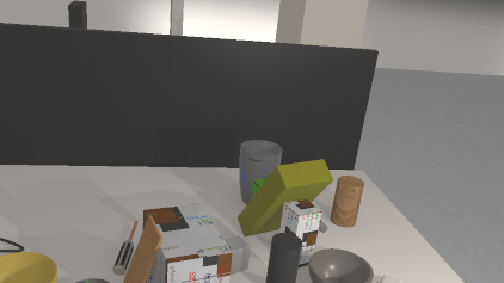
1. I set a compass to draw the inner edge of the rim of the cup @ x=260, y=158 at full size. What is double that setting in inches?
~3.0in.
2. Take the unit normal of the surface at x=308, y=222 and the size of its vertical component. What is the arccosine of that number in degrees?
~90°.
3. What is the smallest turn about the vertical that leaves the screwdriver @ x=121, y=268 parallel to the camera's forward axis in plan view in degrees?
~4°.
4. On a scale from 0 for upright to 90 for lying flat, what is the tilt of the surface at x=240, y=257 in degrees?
~0°.
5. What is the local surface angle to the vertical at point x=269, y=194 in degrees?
~0°.
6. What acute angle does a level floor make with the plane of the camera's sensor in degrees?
~69°.
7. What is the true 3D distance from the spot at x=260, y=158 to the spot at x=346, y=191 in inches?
~6.7in.
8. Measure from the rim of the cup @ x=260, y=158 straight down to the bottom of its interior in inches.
~4.3in.
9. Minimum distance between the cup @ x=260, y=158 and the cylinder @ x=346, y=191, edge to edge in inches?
~4.5in.
